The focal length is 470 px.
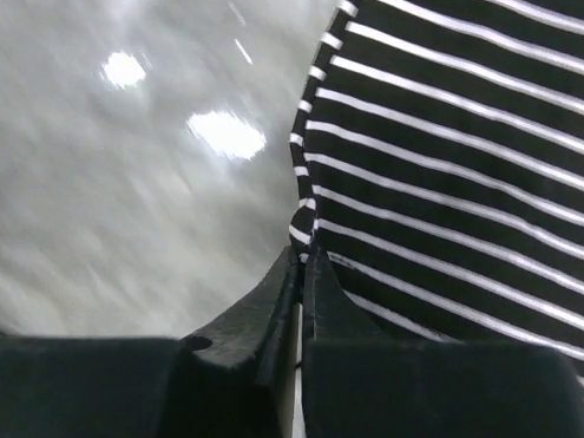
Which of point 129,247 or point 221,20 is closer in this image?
point 221,20

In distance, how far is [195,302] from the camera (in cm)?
16.5

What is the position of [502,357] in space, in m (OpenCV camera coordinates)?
(0.015, 0.010, 0.032)

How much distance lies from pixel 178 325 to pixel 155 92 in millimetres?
80

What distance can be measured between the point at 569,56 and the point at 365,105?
6.0 centimetres

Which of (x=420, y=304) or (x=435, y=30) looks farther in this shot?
(x=420, y=304)

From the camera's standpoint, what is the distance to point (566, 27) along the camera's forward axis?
0.123 metres

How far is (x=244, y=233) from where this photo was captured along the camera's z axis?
0.507 feet

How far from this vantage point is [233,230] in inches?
6.09

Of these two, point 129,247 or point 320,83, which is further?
point 129,247

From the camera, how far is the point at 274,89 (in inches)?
5.48

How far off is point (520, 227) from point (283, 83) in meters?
0.087

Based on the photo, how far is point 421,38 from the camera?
0.130m

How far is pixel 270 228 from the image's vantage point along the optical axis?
153 mm

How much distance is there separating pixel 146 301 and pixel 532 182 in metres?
0.134

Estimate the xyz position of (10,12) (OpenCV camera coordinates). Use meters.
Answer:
(-0.085, -0.062, 0.141)

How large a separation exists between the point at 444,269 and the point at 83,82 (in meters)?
0.129

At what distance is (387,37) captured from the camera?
132 millimetres

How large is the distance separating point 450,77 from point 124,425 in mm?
129

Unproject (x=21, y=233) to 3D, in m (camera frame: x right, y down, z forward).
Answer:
(-0.092, 0.005, 0.164)

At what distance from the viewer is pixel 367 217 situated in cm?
14.8
